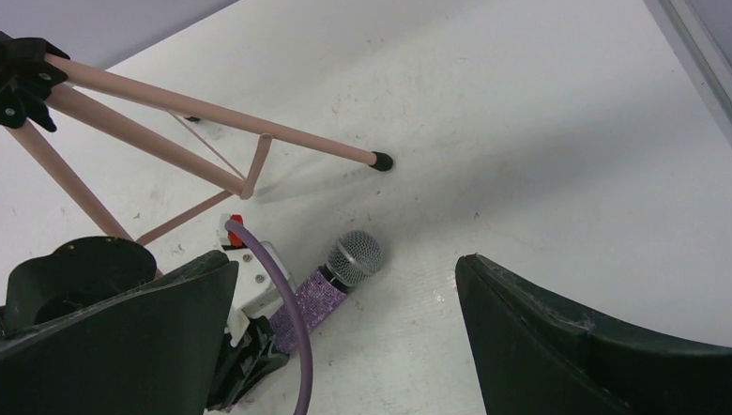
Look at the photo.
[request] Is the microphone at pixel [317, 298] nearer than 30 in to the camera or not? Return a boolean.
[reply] true
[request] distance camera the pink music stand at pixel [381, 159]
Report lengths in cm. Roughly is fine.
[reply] 44
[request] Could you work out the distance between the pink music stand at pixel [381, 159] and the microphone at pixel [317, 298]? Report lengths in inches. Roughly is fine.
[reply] 6
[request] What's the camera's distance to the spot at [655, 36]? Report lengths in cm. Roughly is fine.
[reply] 40
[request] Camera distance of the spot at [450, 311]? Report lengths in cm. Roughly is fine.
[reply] 39
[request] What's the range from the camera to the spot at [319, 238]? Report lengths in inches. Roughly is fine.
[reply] 18
